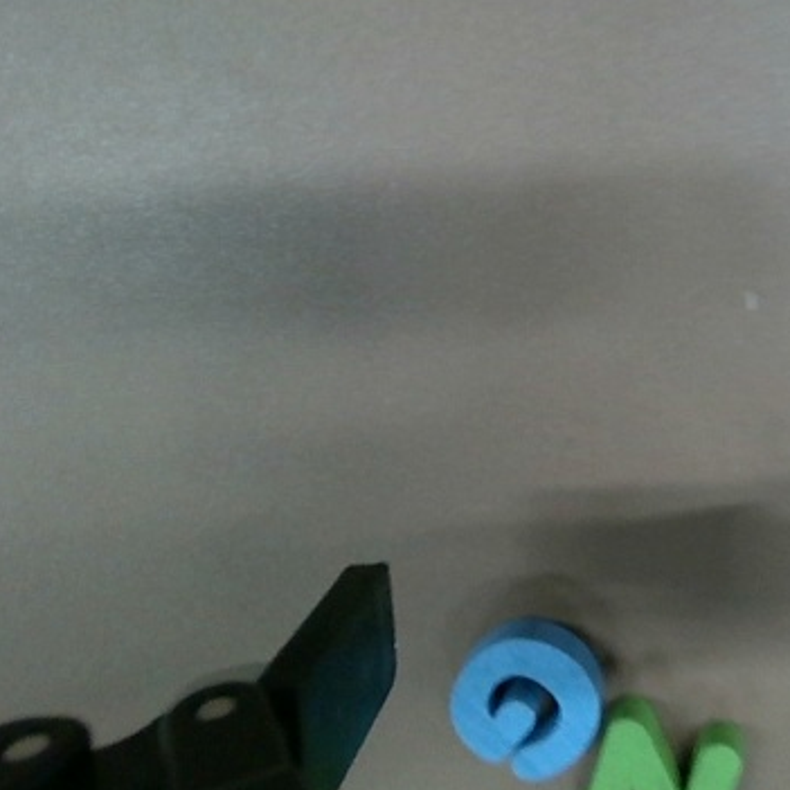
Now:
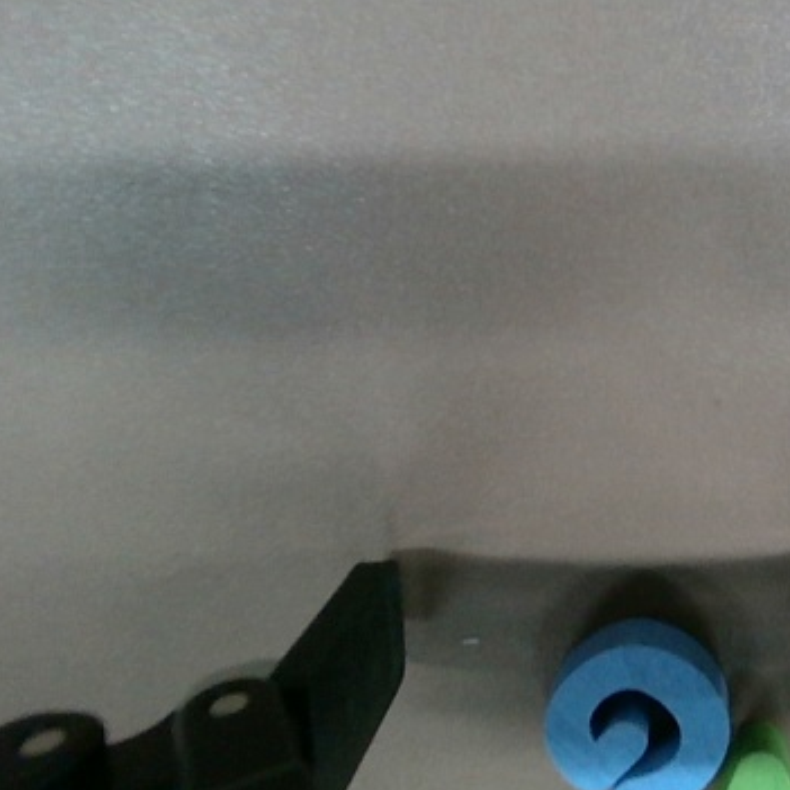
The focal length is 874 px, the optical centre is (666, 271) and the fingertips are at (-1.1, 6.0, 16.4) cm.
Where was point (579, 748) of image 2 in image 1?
[479, 723]
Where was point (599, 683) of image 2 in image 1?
[494, 669]
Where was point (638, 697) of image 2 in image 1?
[525, 681]
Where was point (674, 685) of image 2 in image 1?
[553, 671]
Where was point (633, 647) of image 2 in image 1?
[517, 641]
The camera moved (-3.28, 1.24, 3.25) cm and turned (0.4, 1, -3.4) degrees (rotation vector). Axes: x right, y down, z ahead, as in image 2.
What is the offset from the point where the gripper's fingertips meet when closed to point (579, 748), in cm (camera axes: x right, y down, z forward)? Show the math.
Match in image 1: (479, 723)
Lens distortion: small
Corrected for the turn = (479, 723) rotated by (-0.4, -1, 3.4) degrees = (435, 720)
Disparity in x = 435 - 579 = -144 px
Pixels from centre = 435 - 666 = -231 px
Depth = (focal length * move right - pixels from centre * move ahead) / disparity = (874 * (-3.28) - (-231) * 3.25) / (-144) = (-2866.72 - (-750.75)) / (-144) = -2115.97 / (-144) = 14.7 cm
Right of the camera = (x - centre x) * depth / focal length = (579 - 666) * 14.7 / 874 = -1.5 cm
Down from the camera = (y - centre y) * depth / focal length = (748 - 271) * 14.7 / 874 = 8.0 cm
Offset = (right, down, depth) - fingertips = (-1.5, 8.0, 14.7) - (-1.1, 6.0, 16.4) = (-0.4, 2.0, -1.7) cm
Is that point where the fingertips would close? no
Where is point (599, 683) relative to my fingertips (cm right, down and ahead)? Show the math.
Match in image 1: (494, 669)
Lens distortion: small
Corrected for the turn = (494, 669) rotated by (-0.4, -1, 3.4) degrees = (454, 666)
Disparity in x = 454 - 599 = -145 px
Pixels from centre = 454 - 666 = -212 px
Depth = (focal length * move right - pixels from centre * move ahead) / disparity = (874 * (-3.28) - (-212) * 3.25) / (-145) = (-2866.72 - (-689)) / (-145) = -2177.72 / (-145) = 15.0 cm
Right of the camera = (x - centre x) * depth / focal length = (599 - 666) * 15.0 / 874 = -1.1 cm
Down from the camera = (y - centre y) * depth / focal length = (683 - 271) * 15.0 / 874 = 7.1 cm
Offset = (right, down, depth) - fingertips = (-1.1, 7.1, 15.0) - (-1.1, 6.0, 16.4) = (0.0, 1.1, -1.4) cm
Is that point where the fingertips would close? yes
